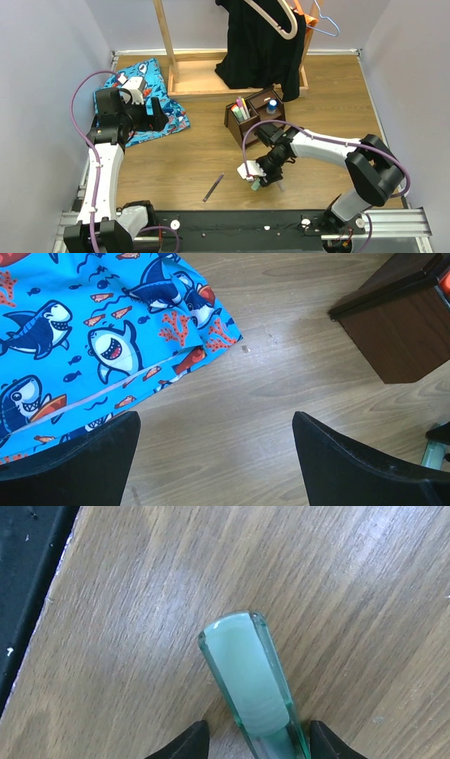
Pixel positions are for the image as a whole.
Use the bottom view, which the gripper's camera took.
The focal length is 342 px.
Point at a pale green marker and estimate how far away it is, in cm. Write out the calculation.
Position in the image: (251, 696)
Edges: (234, 720), (290, 693)
Span in the image = sqrt((290 - 234)^2 + (720 - 693)^2) = 62 px
True span ≈ 2.6 cm
Depth = focal length * true span / span in the image = 342 * 2.6 / 62 = 14.3 cm
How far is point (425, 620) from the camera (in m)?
0.136
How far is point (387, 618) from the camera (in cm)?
13.6
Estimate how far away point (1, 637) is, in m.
0.142
